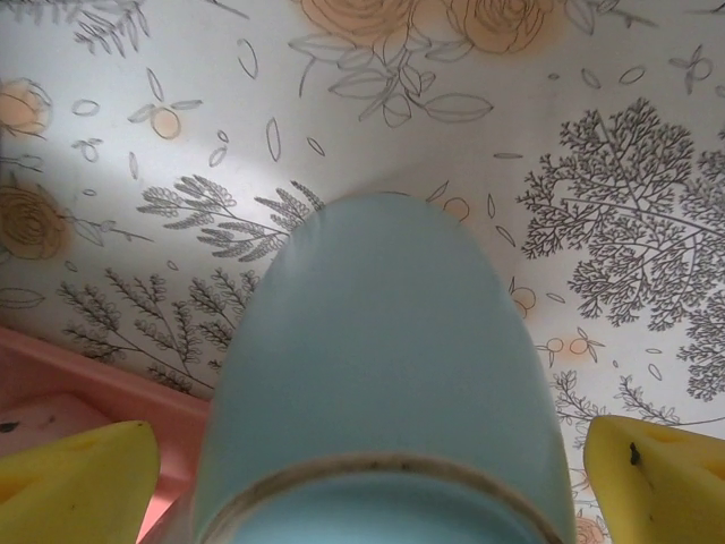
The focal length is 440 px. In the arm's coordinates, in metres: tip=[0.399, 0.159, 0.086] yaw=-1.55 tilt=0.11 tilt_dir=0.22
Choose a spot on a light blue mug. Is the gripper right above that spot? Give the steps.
Light blue mug: pixel (383, 414)
Going straight down, the gripper lands at: (372, 304)
Error right in the picture ≈ 0.003 m
Error up in the picture ≈ 0.025 m, after correcting for the viewing angle (in raw pixels, the point is below the landing spot)
Picture right, in the arm's axes = (cos(yaw), sin(yaw)) = (cos(-1.55), sin(-1.55)) = (0.021, -1.000)
Picture up, in the arm's axes = (-sin(yaw), cos(yaw)) = (1.000, 0.021)
Move = error right × picture right + error up × picture up = 0.003 × (0.021, -1.000) + 0.025 × (1.000, 0.021) = (0.025, -0.002) m
New position = tip + move = (0.399, 0.159) + (0.025, -0.002) = (0.424, 0.157) m
Distance to move = √(0.025² + (-0.002)²) = 0.025 m
Lined up (within 0.02 m)? 0.025 ≥ 0.02, so no
